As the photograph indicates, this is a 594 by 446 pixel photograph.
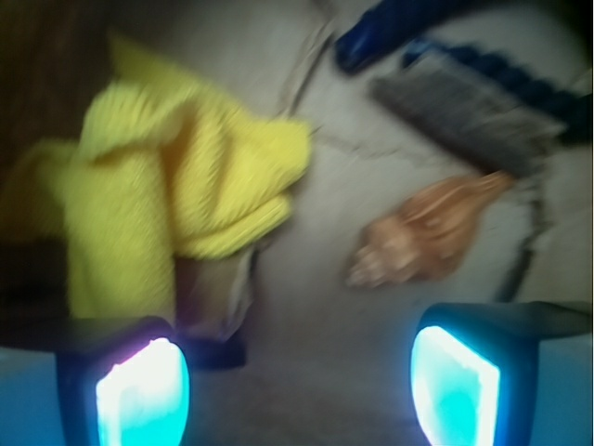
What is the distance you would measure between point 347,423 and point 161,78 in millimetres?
159

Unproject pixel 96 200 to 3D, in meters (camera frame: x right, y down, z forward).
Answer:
(-0.049, -0.007, 0.080)

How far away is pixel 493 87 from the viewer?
0.09m

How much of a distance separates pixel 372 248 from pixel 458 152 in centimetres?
4.7

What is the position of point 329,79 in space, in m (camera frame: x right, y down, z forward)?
(0.017, -0.054, 0.110)

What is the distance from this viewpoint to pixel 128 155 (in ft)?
0.26

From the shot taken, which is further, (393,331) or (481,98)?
(393,331)

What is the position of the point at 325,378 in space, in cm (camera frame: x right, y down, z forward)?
(1.8, 6.3, 12.6)

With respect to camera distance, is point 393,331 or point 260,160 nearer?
point 260,160

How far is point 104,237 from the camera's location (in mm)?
80

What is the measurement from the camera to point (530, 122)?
9.2 centimetres

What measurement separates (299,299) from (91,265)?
0.07 metres

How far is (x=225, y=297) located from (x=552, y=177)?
0.13m

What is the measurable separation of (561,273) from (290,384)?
0.385ft

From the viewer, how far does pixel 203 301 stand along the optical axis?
3.93 inches

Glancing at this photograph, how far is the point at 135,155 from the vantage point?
0.08 metres

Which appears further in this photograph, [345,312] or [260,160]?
[345,312]

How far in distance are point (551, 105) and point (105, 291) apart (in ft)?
0.49

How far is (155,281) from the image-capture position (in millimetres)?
84

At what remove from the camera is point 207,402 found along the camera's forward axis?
134 millimetres

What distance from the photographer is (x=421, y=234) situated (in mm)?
96
